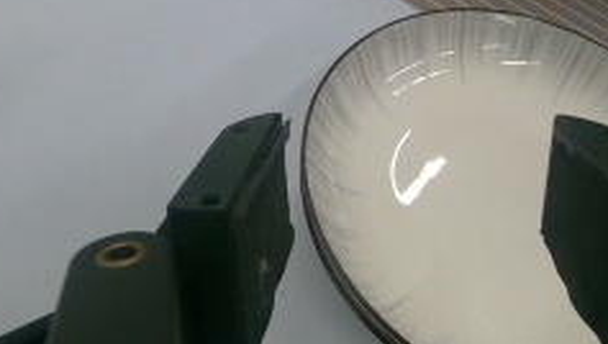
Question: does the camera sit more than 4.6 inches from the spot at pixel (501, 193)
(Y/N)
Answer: Y.

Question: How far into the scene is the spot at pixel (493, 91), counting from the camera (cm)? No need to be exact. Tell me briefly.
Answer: The spot at pixel (493, 91) is at a depth of 26 centimeters.

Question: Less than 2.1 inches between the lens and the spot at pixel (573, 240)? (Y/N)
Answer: N.

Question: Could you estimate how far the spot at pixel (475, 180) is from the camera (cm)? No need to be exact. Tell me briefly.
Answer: Looking through the camera, the spot at pixel (475, 180) is about 24 centimeters away.

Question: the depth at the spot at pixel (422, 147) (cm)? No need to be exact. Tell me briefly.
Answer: The camera is separated from the spot at pixel (422, 147) by 24 centimeters.

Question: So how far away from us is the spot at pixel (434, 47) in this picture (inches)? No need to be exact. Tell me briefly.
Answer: From the viewpoint of this photo, the spot at pixel (434, 47) is 10 inches away.

